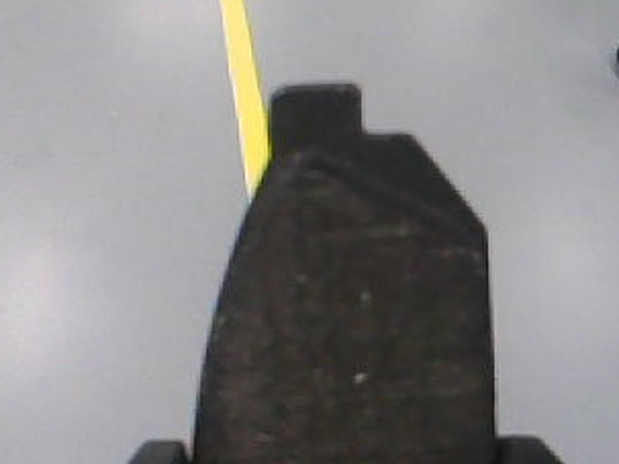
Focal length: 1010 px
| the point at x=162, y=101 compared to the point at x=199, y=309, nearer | The point at x=199, y=309 |
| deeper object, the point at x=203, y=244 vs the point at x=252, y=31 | The point at x=252, y=31 |
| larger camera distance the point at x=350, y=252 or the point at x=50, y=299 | The point at x=50, y=299 |
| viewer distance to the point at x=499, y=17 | 236 cm |
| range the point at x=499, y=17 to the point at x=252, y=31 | 58 cm |
